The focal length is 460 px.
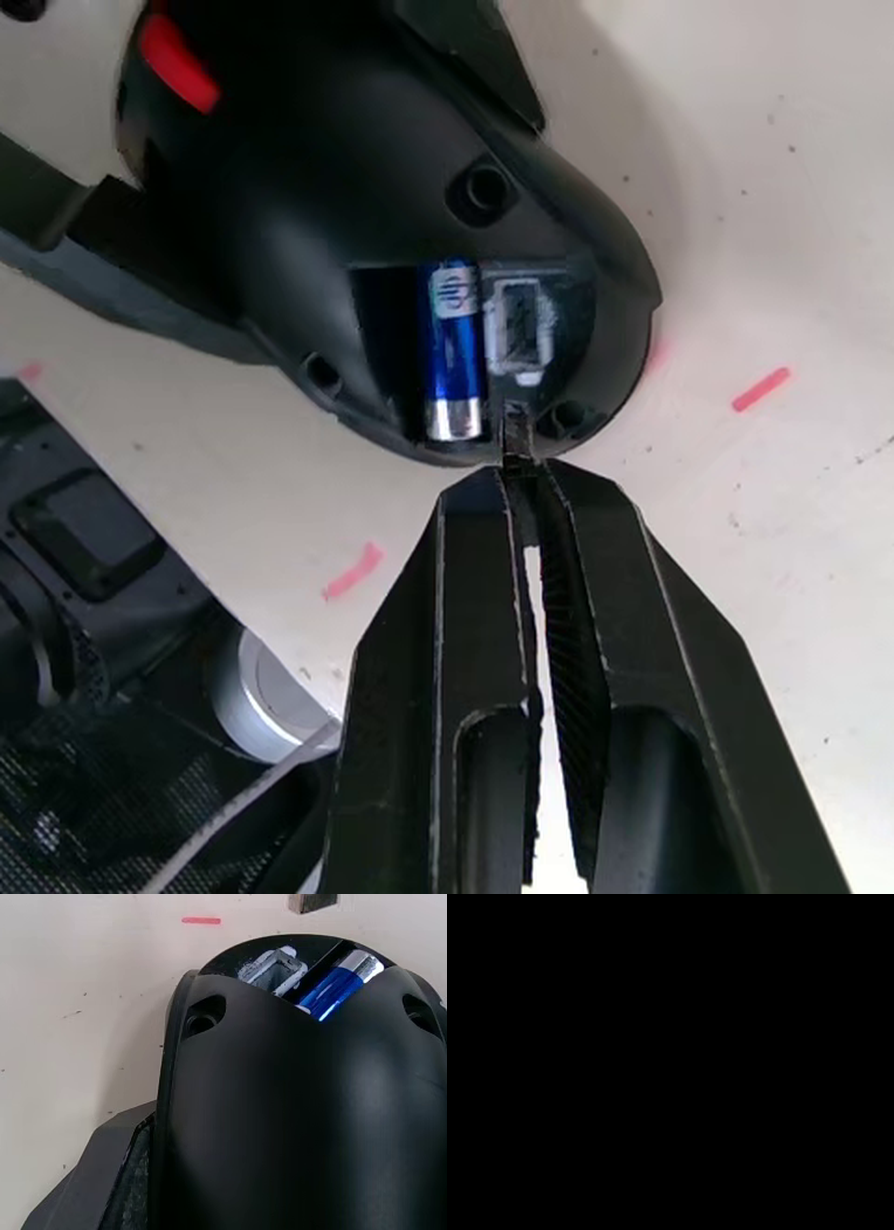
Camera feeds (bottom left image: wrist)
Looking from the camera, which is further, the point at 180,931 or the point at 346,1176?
the point at 180,931

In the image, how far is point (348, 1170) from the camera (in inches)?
2.89

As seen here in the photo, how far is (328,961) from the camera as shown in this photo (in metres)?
0.102

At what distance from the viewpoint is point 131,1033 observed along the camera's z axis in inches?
4.55

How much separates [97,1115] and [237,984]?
0.136 feet

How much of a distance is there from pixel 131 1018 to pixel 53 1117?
0.100ft

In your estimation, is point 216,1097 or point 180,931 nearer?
point 216,1097

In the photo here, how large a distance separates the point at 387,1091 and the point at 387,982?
0.098ft

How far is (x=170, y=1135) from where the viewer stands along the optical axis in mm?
80

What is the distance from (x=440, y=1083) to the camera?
0.269 feet

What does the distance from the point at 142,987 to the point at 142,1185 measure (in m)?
0.063

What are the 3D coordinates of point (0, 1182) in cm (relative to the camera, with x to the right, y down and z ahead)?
(-4.4, 2.4, 9.6)

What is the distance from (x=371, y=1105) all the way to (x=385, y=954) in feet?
0.222

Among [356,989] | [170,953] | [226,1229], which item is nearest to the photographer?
[226,1229]

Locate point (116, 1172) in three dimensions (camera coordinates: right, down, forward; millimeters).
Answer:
(-16, 16, 70)

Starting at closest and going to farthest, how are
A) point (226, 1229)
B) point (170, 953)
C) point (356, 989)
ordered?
point (226, 1229) < point (356, 989) < point (170, 953)

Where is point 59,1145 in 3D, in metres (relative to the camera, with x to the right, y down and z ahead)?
(-0.034, 0.017, 0.100)

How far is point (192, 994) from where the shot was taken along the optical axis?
9.9 cm

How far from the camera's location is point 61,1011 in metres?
0.120

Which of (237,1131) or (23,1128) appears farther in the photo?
(23,1128)

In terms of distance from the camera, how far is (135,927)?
0.138 metres

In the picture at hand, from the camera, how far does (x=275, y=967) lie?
10.2cm
